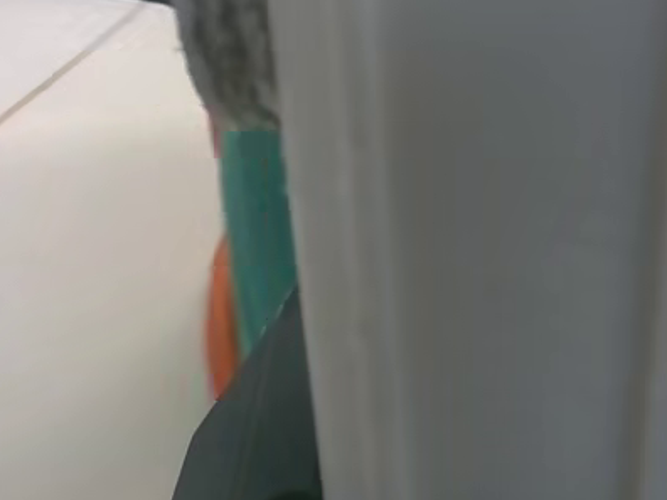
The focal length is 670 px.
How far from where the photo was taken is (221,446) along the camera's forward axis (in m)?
0.063

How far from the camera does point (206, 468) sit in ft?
0.203

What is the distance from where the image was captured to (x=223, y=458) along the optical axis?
6.2 cm

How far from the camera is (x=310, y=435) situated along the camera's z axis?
2.45 inches

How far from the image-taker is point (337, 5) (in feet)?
0.162
